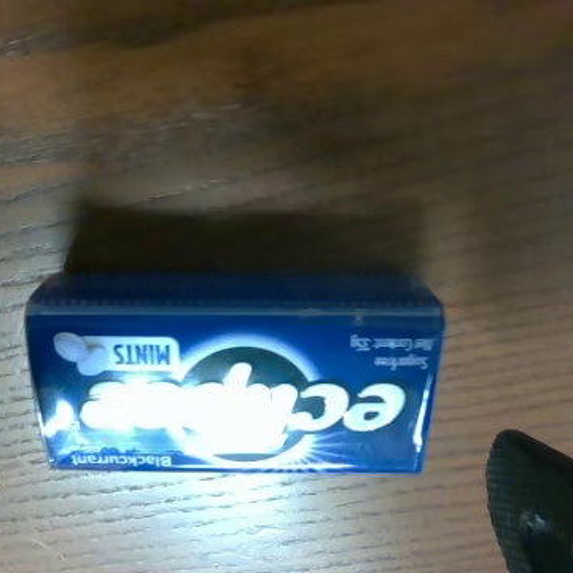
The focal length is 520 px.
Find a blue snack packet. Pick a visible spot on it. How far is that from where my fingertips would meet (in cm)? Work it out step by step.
Where the fingertips would meet: at (229, 474), depth ≈ 9.5 cm
Blue snack packet: at (220, 373), depth ≈ 9.7 cm
Forward = object depth - fingertip depth = 9.7 - 9.5 = 0.2 cm
Right of the fingertips ≈ -0.2 cm
Down from the fingertips ≈ -1.8 cm
Total distance = sqrt(forward^2 + right^2 + down^2) = sqrt(0.2^2 + (-0.2)^2 + (-1.8)^2) = 1.8 cm
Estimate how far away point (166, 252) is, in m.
0.112
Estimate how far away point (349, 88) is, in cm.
9.8
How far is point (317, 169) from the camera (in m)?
0.104
